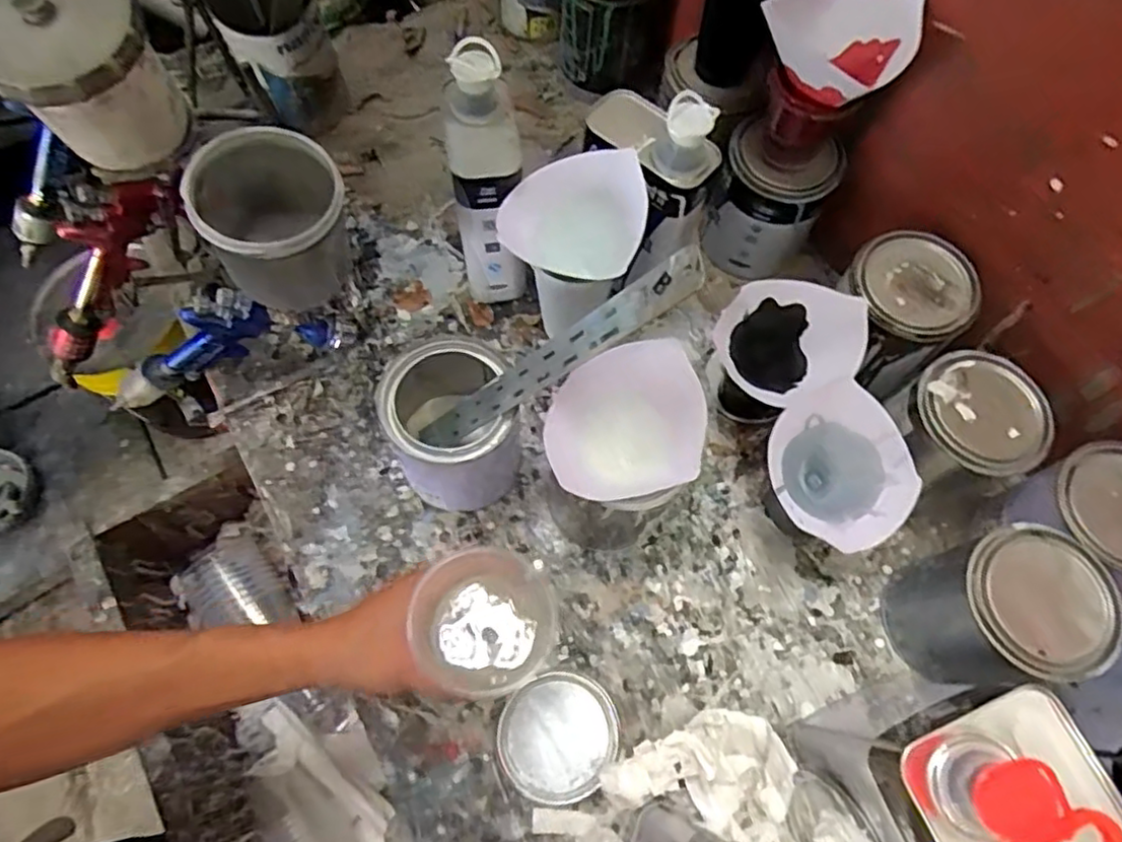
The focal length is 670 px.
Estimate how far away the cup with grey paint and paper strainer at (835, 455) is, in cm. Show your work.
Edges: (783, 411), (900, 528)
True size ≈ 14.0 cm
Apparent size = √((900 − 783)² + (528 − 411)²) = 165 px
Depth = focal length × true size / apparent size = 670 × 14.0 / 165 = 56.8 cm
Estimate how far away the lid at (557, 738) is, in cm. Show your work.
Edges: (557, 671), (557, 807)
True size ≈ 10.9 cm
Apparent size = 807 − 671 = 136 px
Depth = focal length × true size / apparent size = 670 × 10.9 / 136 = 53.7 cm
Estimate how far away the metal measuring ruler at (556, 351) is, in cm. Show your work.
Edges: (429, 445), (702, 258)
True size ≈ 23.7 cm
Apparent size = √((702 − 429)² + (445 − 258)²) = 331 px
Depth = focal length × true size / apparent size = 670 × 23.7 / 331 = 48.0 cm
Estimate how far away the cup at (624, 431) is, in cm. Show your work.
Edges: (626, 343), (624, 547)
True size ≈ 16.7 cm
Apparent size = √((626 − 624)² + (547 − 343)²) = 204 px
Depth = focal length × true size / apparent size = 670 × 16.7 / 204 = 54.8 cm
